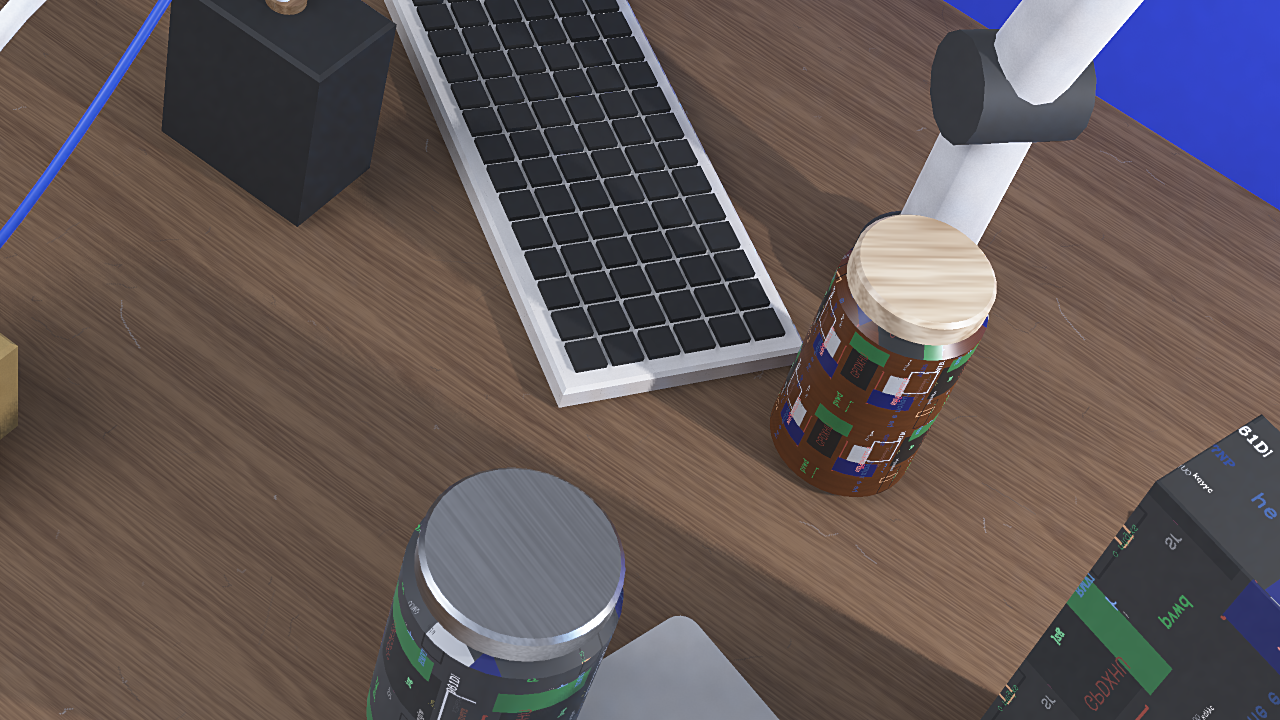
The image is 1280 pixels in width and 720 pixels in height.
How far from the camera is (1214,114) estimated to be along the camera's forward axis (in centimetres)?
117.9

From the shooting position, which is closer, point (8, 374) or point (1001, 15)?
point (8, 374)

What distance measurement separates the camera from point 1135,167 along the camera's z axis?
1186 millimetres

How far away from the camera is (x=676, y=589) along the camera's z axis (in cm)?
94.2

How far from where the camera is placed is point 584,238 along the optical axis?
3.399 feet

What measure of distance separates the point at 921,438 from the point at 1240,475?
23.9 centimetres

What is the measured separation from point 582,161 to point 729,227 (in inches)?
3.21

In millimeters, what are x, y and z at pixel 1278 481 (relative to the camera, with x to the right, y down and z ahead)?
(227, 43, 750)

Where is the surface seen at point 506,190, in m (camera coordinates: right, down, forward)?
(-0.066, -0.084, 1.046)

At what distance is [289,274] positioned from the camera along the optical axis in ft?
3.28

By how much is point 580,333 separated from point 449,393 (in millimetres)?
69

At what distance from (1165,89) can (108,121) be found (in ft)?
1.90

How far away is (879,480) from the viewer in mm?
982

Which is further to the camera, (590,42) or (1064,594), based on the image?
(590,42)

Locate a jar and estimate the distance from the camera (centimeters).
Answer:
(501, 603), 76.0 centimeters

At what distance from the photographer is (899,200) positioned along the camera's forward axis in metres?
1.13

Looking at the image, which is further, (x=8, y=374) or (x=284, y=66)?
(x=284, y=66)

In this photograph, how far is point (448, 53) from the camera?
109.4 centimetres
